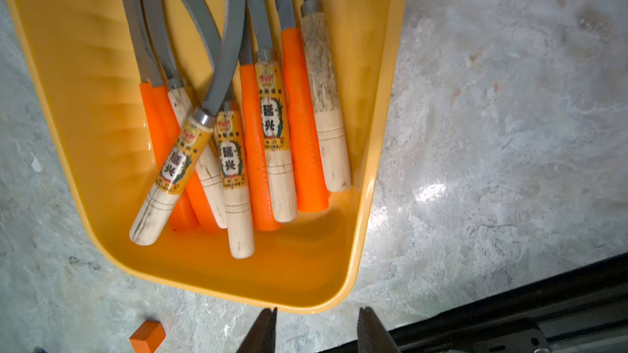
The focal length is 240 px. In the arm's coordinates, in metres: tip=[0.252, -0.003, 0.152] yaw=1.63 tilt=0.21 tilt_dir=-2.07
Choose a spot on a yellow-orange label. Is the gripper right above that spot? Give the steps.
Yellow-orange label: pixel (269, 79)
Spot straight below the gripper: (340, 188)
Gap right in the image ~ -0.058 m
Gap up in the image ~ 0.090 m
Image right, in the arm's axes = (cos(yaw), sin(yaw)) = (cos(1.63), sin(1.63)) = (-0.059, 0.998)
Image up, in the arm's axes = (-sin(yaw), cos(yaw)) = (-0.998, -0.059)
Move = gap right * image right + gap up * image up = -0.058 * (-0.059, 0.998) + 0.090 * (-0.998, -0.059) = (-0.086, -0.063) m
New position = tip + move = (0.252, -0.003) + (-0.086, -0.063) = (0.166, -0.066) m
Distance to move = sqrt((-0.086)**2 + (-0.063)**2) = 0.107 m
Lined up (within 0.02 m)? 0.107 >= 0.02, so no
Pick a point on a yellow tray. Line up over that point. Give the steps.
Yellow tray: pixel (297, 275)
Spot straight below the gripper: (340, 188)
Gap right in the image ~ -0.033 m
Gap up in the image ~ -0.069 m
Image right, in the arm's axes = (cos(yaw), sin(yaw)) = (cos(1.63), sin(1.63)) = (-0.059, 0.998)
Image up, in the arm's axes = (-sin(yaw), cos(yaw)) = (-0.998, -0.059)
Move = gap right * image right + gap up * image up = -0.033 * (-0.059, 0.998) + (-0.069) * (-0.998, -0.059) = (0.071, -0.029) m
New position = tip + move = (0.252, -0.003) + (0.071, -0.029) = (0.323, -0.032) m
Distance to move = sqrt(0.071**2 + (-0.029)**2) = 0.077 m
Lined up before the move (within 0.02 m)? 0.077 >= 0.02, so no
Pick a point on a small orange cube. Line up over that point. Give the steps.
Small orange cube: pixel (148, 336)
Spot straight below the gripper: (340, 188)
Gap right in the image ~ -0.267 m
Gap up in the image ~ -0.233 m
Image right, in the arm's axes = (cos(yaw), sin(yaw)) = (cos(1.63), sin(1.63)) = (-0.059, 0.998)
Image up, in the arm's axes = (-sin(yaw), cos(yaw)) = (-0.998, -0.059)
Move = gap right * image right + gap up * image up = -0.267 * (-0.059, 0.998) + (-0.233) * (-0.998, -0.059) = (0.248, -0.253) m
New position = tip + move = (0.252, -0.003) + (0.248, -0.253) = (0.500, -0.256) m
Distance to move = sqrt(0.248**2 + (-0.253)**2) = 0.354 m
Lined up before the move (within 0.02 m)? 0.354 >= 0.02, so no
